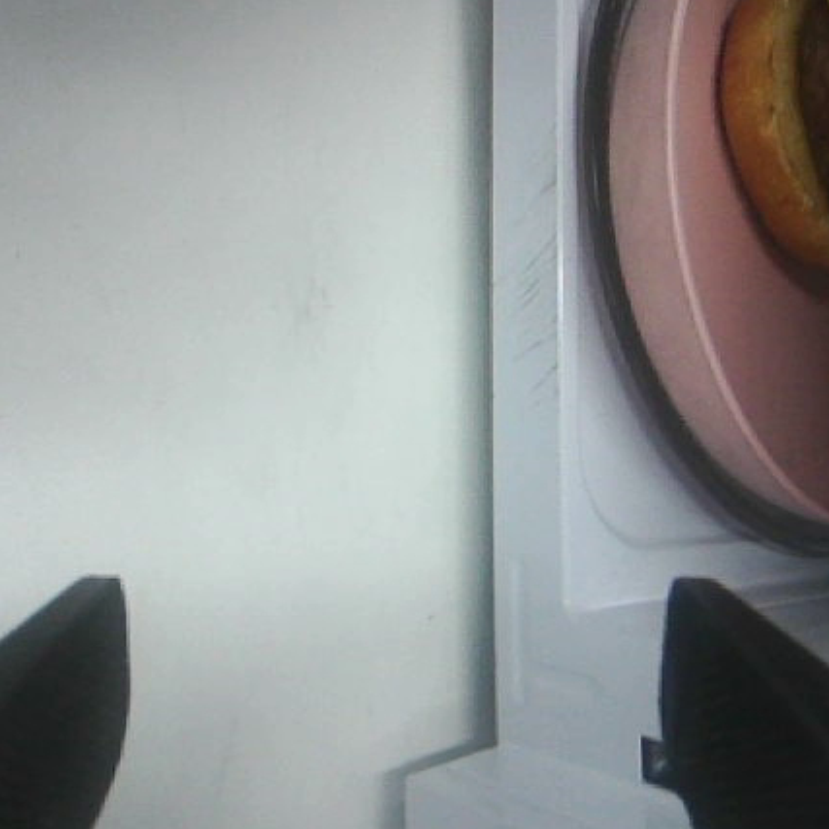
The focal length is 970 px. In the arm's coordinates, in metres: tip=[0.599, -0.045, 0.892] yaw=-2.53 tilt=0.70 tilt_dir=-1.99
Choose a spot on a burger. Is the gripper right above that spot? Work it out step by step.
Burger: pixel (806, 119)
Going straight down, the gripper lands at: (44, 509)
Offset right in the picture: about 0.198 m
Offset up in the picture: about 0.108 m
Picture right, in the arm's axes = (cos(yaw), sin(yaw)) = (cos(-2.53), sin(-2.53)) = (-0.819, -0.574)
Picture up, in the arm's axes = (-sin(yaw), cos(yaw)) = (0.574, -0.819)
Move = offset right * picture right + offset up * picture up = 0.198 * (-0.819, -0.574) + 0.108 * (0.574, -0.819) = (-0.100, -0.202) m
New position = tip + move = (0.599, -0.045) + (-0.100, -0.202) = (0.499, -0.247) m
Length of the move = sqrt((-0.100)^2 + (-0.202)^2) = 0.225 m
Lined up (within 0.02 m)? 0.225 >= 0.02, so no
